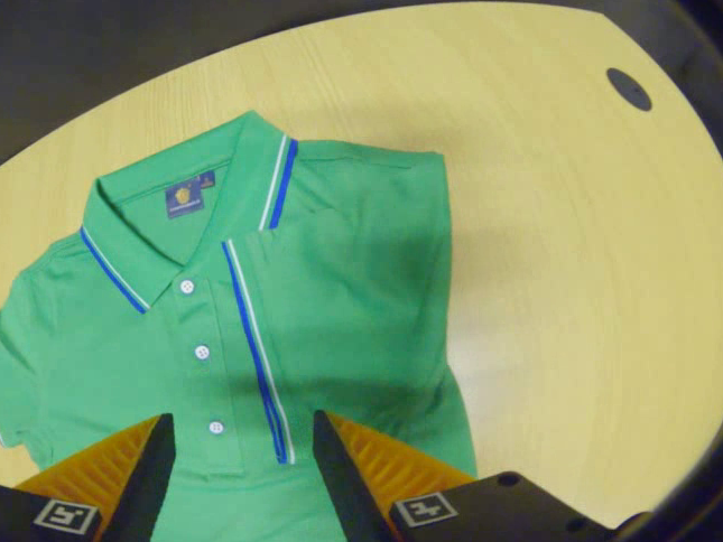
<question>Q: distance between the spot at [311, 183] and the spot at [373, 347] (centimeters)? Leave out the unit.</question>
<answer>11.5</answer>
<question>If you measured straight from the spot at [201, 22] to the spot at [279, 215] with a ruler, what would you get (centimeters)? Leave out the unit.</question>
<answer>20.2</answer>
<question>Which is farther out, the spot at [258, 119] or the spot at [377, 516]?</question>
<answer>spot at [258, 119]</answer>
